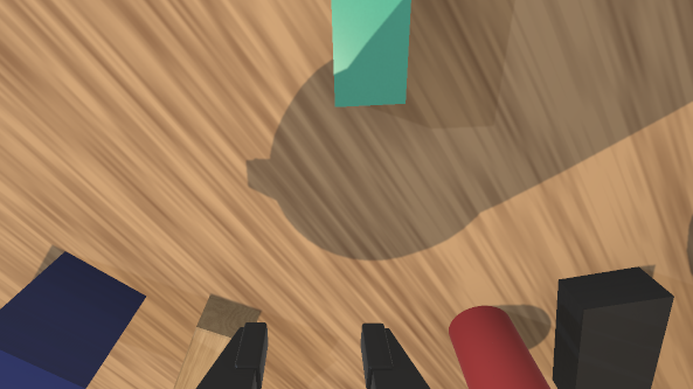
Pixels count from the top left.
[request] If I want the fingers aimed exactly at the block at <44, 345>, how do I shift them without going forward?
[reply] 11.8 centimetres to the left, 3.9 centimetres down.
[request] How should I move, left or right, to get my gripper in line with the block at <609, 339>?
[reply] Right.
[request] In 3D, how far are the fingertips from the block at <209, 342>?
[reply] Around 9.8 centimetres.
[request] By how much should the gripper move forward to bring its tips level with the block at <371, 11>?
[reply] Around 5.0 centimetres.
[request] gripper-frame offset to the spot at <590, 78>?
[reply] 11.1 centimetres to the right, 6.7 centimetres up, 6.9 centimetres forward.
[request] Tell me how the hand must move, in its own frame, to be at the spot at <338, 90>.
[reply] 0.8 centimetres to the right, 6.5 centimetres up, 5.1 centimetres forward.
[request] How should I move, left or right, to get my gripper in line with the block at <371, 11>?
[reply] Right.
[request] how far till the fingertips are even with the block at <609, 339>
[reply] Around 4.8 centimetres.
